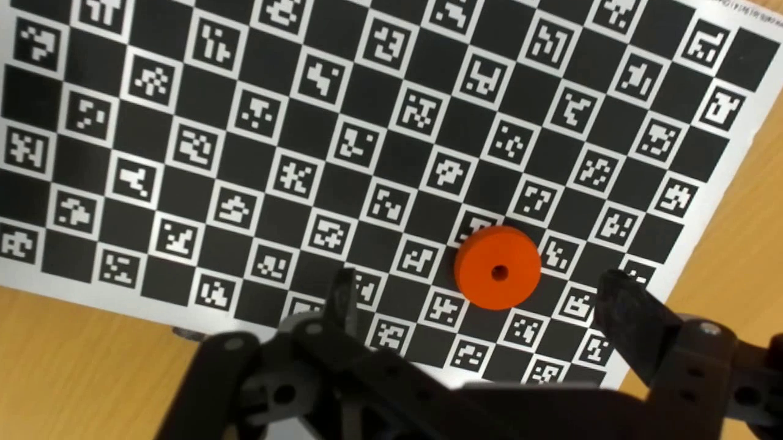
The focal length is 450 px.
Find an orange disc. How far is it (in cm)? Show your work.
Position in the image: (498, 260)
Edges: (454, 267), (540, 267)
Size in pixels = 540 - 454 = 86 px
Actual size ~ 3.7 cm
Depth = focal length * actual size / size in pixels = 450 * 3.7 / 86 = 19.4 cm
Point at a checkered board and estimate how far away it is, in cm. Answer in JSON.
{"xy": [262, 142], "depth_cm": 17.7}
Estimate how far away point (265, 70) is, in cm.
17.0
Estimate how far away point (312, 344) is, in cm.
10.8
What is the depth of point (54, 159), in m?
0.174
